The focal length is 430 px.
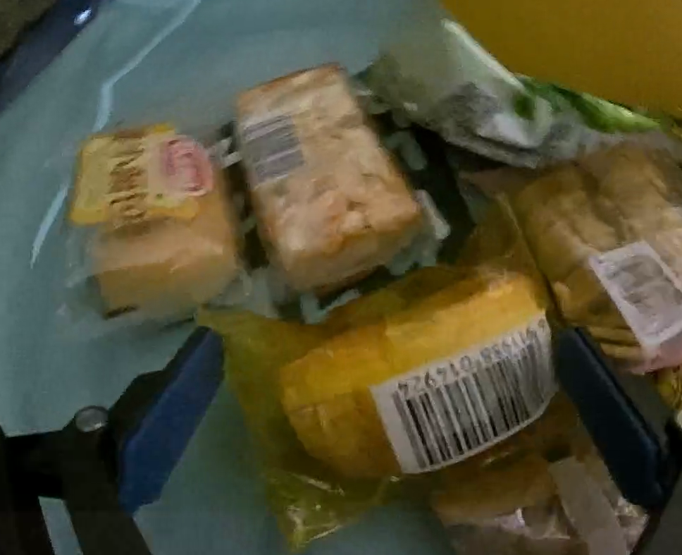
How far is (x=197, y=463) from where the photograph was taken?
0.123m

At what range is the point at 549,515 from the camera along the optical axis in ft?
0.287

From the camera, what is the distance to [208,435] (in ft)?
0.417

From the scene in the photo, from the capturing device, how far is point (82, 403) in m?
0.133

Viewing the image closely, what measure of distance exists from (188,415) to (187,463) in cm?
4.6

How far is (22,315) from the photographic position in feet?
0.481

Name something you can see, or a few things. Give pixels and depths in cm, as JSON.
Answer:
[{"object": "yellow barcoded cake packet", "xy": [418, 395], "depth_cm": 9.0}]

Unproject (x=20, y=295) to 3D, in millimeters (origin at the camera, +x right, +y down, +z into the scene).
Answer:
(-140, 14, 150)

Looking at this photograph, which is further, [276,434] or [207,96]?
[207,96]

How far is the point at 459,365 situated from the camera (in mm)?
91

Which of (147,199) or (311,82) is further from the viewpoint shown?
(311,82)

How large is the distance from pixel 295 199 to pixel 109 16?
222 millimetres

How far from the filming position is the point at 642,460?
5.9 centimetres

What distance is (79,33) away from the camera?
0.207 metres

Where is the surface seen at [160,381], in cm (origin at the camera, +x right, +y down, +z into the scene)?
(-3.9, 2.3, 8.5)

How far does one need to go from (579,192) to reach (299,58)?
14.5 centimetres

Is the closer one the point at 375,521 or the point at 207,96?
the point at 375,521

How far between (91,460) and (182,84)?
0.185m
